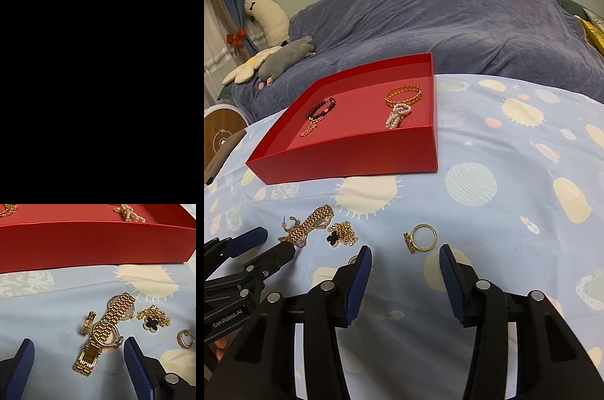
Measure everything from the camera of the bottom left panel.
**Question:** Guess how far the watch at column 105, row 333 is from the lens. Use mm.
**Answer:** Approximately 137 mm

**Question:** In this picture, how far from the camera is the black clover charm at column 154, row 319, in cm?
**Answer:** Approximately 15.5 cm

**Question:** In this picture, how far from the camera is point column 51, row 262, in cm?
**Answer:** Approximately 15.7 cm

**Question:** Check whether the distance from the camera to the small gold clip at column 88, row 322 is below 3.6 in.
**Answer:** No

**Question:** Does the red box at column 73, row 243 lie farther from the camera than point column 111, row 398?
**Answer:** Yes

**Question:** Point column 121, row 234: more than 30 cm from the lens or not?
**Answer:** No

